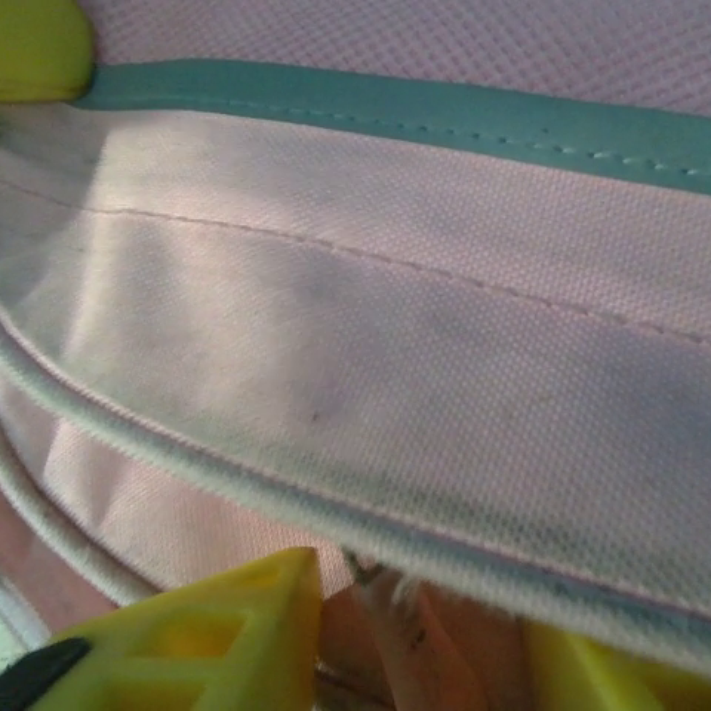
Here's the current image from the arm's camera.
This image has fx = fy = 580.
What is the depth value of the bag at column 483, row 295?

8.9 centimeters

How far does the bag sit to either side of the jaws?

1.0 centimeters to the right

